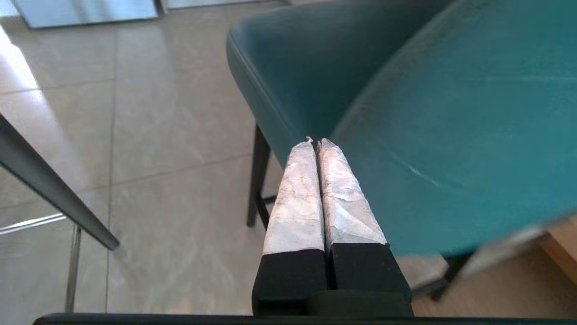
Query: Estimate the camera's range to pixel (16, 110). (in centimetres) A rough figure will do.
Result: approx. 113 centimetres
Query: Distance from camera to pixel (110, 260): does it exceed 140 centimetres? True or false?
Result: false
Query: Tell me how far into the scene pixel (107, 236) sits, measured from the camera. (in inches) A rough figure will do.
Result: approx. 30 inches
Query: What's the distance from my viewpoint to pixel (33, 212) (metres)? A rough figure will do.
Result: approx. 0.86 metres
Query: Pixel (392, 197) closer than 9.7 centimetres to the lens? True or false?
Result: false
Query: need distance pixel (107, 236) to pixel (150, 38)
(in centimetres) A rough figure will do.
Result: approx. 119 centimetres
